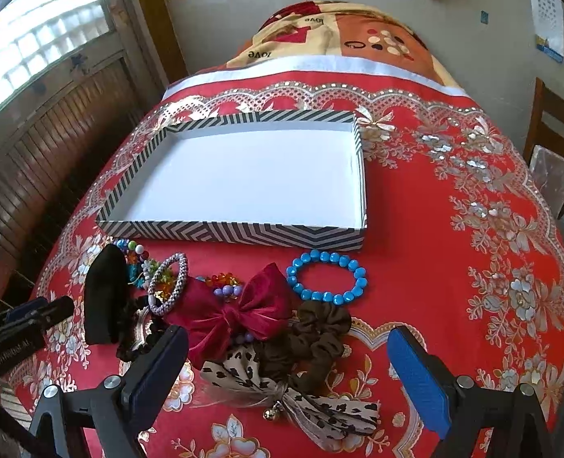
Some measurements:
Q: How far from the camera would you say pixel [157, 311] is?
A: around 19.4 centimetres
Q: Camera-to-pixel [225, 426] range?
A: around 14.9 centimetres
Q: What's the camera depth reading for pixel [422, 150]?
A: around 32.3 centimetres
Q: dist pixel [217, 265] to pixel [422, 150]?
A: around 32.7 centimetres
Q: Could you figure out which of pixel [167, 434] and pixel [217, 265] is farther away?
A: pixel [217, 265]
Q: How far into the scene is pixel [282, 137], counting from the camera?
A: around 37.0 centimetres
